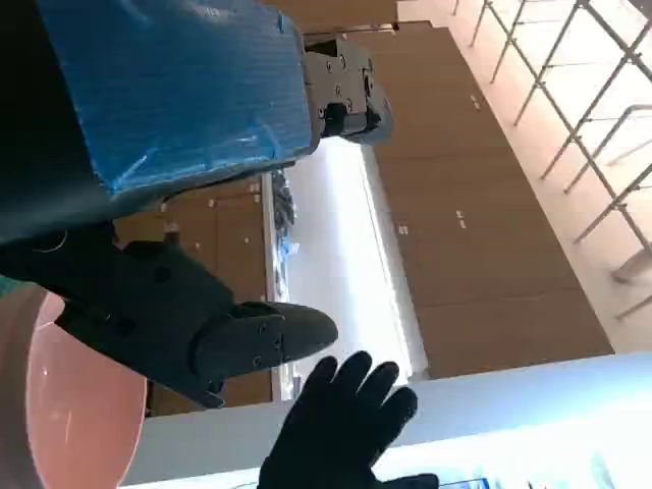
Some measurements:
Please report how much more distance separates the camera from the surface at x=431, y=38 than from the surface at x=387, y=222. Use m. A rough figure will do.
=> The depth gap between the surface at x=387, y=222 and the farther surface at x=431, y=38 is 0.7 metres.
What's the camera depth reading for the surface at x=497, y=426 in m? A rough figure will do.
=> The scene depth at the surface at x=497, y=426 is 1.0 metres.
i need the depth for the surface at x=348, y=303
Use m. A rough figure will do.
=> As far as I can tell, the surface at x=348, y=303 is 2.1 metres from the camera.
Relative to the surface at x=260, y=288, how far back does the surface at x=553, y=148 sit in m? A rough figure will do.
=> In this image, the surface at x=553, y=148 is behind the surface at x=260, y=288 by roughly 0.8 metres.
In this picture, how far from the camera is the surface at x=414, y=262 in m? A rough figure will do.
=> The surface at x=414, y=262 sits 1.9 metres from the camera.
